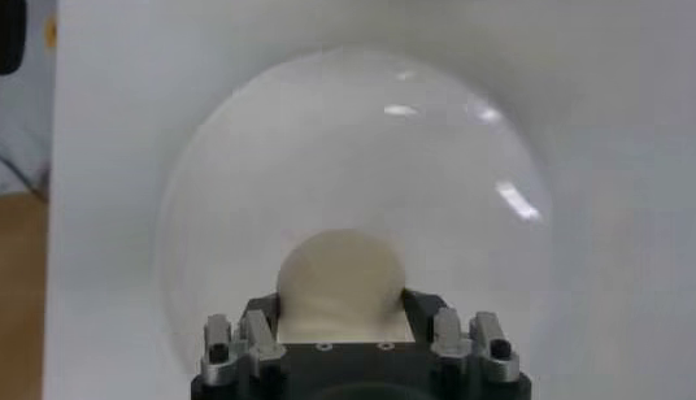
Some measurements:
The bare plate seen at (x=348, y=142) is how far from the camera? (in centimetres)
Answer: Relative to the camera, the bare plate seen at (x=348, y=142) sits at a depth of 34.2cm.
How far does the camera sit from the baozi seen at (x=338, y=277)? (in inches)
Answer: The baozi seen at (x=338, y=277) sits 8.9in from the camera.
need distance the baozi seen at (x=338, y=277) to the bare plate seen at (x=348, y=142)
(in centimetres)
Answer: The bare plate seen at (x=348, y=142) lies at a distance from the baozi seen at (x=338, y=277) of about 14.5cm.
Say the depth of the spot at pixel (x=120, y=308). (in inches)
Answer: The spot at pixel (x=120, y=308) lies at roughly 12.2in from the camera.
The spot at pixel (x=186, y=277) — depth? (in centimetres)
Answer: The depth of the spot at pixel (x=186, y=277) is 30.7cm.
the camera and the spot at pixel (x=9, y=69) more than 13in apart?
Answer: Yes
